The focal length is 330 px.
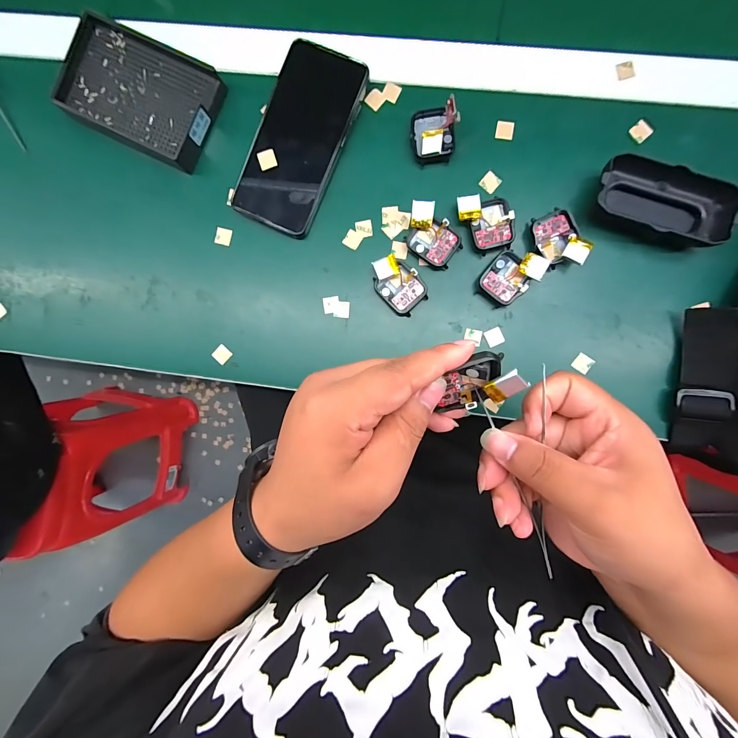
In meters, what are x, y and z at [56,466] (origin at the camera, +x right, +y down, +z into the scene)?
(-0.633, 0.197, 0.664)

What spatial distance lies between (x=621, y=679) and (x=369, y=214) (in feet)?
1.231

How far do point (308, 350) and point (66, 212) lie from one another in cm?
28.8

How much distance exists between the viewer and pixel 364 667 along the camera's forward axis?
0.593 feet

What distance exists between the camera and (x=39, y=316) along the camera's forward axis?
33.9 centimetres

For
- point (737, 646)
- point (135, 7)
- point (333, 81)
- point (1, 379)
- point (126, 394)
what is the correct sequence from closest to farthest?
point (737, 646) < point (333, 81) < point (1, 379) < point (135, 7) < point (126, 394)

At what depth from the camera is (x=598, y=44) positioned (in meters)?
1.072

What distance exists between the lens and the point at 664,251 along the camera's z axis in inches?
11.68

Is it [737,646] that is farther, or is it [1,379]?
[1,379]

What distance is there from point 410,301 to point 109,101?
1.126ft

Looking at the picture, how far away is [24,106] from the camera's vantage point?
0.335 m

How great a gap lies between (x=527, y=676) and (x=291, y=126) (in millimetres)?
438

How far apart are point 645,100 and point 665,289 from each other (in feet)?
0.555

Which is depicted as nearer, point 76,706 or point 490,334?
point 76,706

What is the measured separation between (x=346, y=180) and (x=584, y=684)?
399 millimetres

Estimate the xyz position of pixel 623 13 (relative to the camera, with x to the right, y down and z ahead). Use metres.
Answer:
(0.762, -1.067, 0.981)

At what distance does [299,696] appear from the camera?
0.170 metres

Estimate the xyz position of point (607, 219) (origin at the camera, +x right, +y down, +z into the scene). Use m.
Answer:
(0.216, -0.136, 0.297)

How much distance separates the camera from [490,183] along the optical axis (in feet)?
0.996

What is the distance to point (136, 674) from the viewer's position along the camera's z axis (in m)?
0.207

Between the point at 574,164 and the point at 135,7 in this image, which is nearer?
the point at 574,164

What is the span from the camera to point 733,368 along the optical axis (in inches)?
10.72

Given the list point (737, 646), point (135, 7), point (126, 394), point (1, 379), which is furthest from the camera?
point (126, 394)
